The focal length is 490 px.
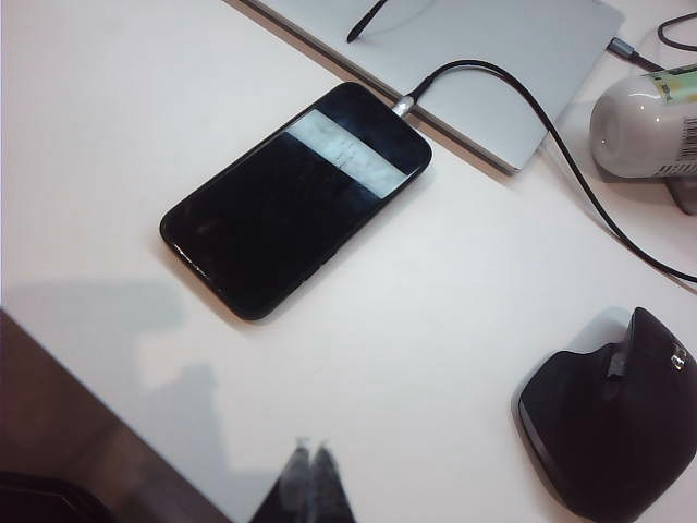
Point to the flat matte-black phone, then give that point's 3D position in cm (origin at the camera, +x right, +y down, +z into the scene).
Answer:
(295, 196), at (-3.5, -3.8, 29.6)

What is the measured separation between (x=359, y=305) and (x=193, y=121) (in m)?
0.163

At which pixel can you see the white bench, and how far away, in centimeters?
(436, 328), 28.9 centimeters

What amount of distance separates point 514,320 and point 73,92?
0.312 m

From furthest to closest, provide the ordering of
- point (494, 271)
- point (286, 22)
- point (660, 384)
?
1. point (286, 22)
2. point (494, 271)
3. point (660, 384)

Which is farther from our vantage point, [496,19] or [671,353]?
[496,19]

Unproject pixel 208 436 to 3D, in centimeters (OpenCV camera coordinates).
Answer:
(-7.2, 8.7, 24.6)

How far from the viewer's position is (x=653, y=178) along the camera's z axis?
0.365 m

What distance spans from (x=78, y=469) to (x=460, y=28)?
3.038ft

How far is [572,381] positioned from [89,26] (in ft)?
1.256

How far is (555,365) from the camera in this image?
11.09 inches

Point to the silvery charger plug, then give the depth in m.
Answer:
(405,107), 0.334 m

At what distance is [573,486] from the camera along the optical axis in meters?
0.245

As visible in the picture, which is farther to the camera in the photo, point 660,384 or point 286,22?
point 286,22

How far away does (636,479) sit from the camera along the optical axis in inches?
9.27

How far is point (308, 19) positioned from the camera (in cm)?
36.1

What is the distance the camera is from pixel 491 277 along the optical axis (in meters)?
0.309

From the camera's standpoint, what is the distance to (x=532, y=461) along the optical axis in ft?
0.870

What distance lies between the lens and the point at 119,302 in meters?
0.268

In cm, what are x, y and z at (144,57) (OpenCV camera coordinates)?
(-14.3, -13.8, 33.9)
